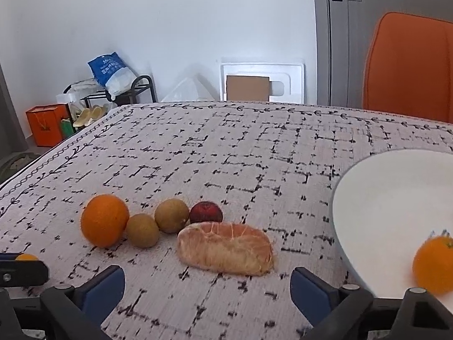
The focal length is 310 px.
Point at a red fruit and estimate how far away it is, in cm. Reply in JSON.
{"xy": [205, 211], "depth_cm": 24.0}
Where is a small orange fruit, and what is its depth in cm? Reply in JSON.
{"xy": [105, 214], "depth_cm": 23.0}
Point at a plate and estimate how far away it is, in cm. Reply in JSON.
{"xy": [397, 197], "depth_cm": 22.4}
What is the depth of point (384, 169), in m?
0.230
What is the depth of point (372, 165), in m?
0.230
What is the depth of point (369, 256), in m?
0.182
